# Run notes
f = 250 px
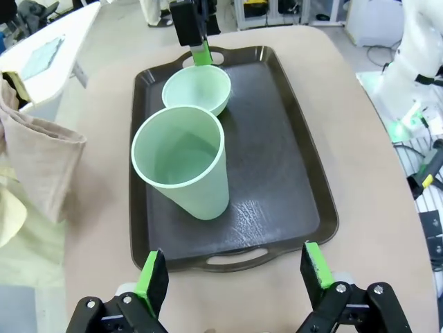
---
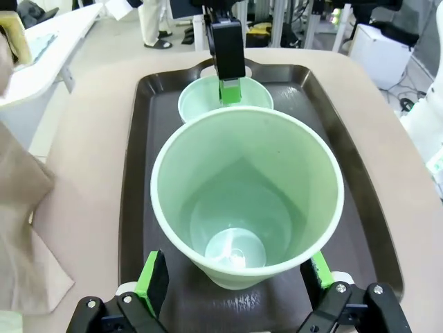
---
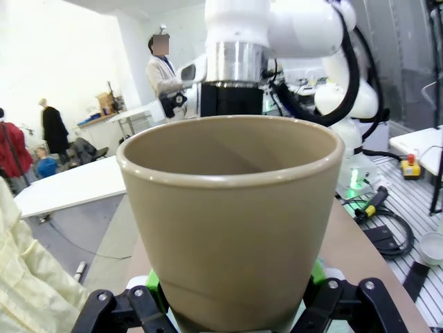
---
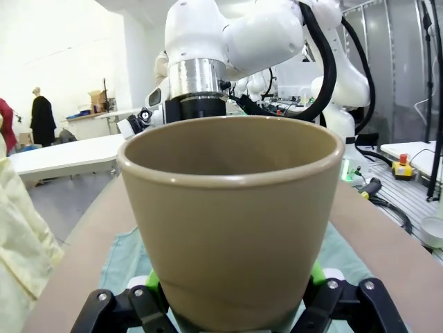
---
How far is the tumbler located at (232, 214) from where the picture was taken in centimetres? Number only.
6.0
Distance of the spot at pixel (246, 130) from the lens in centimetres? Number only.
12.3
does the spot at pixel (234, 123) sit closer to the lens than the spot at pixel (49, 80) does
yes
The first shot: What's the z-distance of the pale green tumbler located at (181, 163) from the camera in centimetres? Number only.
31.3
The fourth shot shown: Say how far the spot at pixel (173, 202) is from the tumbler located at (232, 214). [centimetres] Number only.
1.5
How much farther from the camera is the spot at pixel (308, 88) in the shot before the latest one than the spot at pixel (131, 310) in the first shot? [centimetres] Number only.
212.8
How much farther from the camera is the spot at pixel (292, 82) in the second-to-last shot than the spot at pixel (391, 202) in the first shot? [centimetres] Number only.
198.3
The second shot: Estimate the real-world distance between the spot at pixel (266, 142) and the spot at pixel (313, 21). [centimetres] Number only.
197.9
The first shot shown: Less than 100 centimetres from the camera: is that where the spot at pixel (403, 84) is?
yes
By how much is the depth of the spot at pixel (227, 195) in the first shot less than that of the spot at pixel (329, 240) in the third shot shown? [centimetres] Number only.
20.4
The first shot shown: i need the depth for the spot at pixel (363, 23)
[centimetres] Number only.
153.2
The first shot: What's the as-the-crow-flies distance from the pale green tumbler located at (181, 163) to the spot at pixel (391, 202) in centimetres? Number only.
32.5
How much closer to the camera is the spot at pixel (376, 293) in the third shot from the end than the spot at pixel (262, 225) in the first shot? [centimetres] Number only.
26.4
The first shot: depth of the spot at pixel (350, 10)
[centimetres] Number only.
160.9
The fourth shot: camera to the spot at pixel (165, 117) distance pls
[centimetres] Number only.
32.1
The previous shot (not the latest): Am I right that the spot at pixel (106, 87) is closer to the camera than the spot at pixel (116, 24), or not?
no
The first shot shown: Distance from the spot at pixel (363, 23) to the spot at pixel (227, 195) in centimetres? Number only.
204.2
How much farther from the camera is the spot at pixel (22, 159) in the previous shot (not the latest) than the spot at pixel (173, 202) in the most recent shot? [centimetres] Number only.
229.8
